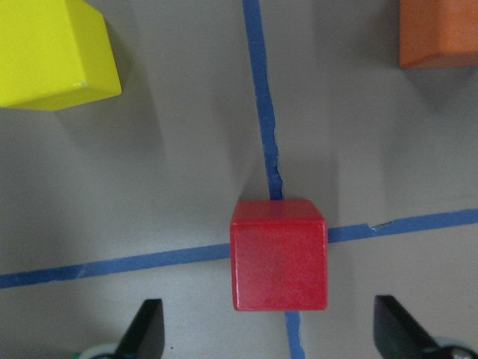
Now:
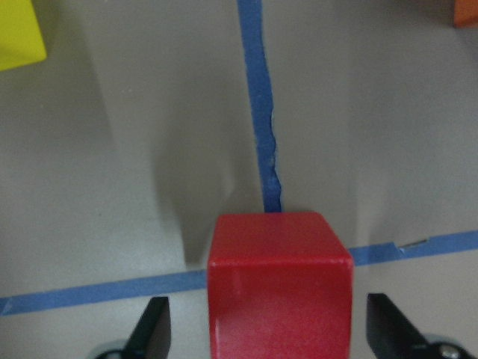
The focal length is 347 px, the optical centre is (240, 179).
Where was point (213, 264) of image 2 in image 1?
[234, 224]
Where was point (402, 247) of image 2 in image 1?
[373, 227]
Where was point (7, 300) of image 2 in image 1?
[82, 266]
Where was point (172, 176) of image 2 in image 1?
[204, 173]
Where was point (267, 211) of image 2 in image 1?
[272, 199]
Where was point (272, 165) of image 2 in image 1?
[275, 166]
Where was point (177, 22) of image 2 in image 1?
[210, 69]
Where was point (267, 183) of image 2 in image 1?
[272, 179]
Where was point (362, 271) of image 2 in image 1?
[344, 246]
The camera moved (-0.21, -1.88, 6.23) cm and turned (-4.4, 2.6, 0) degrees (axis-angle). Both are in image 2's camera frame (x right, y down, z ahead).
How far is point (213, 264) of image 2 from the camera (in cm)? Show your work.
Match in image 1: (234, 224)
Lens distortion: small
Corrected for the turn = (234, 224) rotated by (4.4, -2.6, 0) degrees = (218, 197)
Parallax in y = 197 - 264 = -67 px
Pixels from centre = 197 - 179 = 18 px
Depth = (focal length * move down - pixels from centre * move ahead) / parallax = (347 * (-1.88) - 18 * 6.23) / (-67) = (-652.36 - 112.14) / (-67) = -764.5 / (-67) = 11.4 cm
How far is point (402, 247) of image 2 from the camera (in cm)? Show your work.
Match in image 1: (373, 227)
Lens distortion: small
Corrected for the turn = (373, 227) rotated by (4.4, -2.6, 0) degrees = (354, 200)
Parallax in x = 354 - 402 = -48 px
Pixels from centre = 354 - 240 = 114 px
Depth = (focal length * move right - pixels from centre * move ahead) / parallax = (347 * (-0.21) - 114 * 6.23) / (-48) = (-72.87 - 710.22) / (-48) = -783.09 / (-48) = 16.3 cm
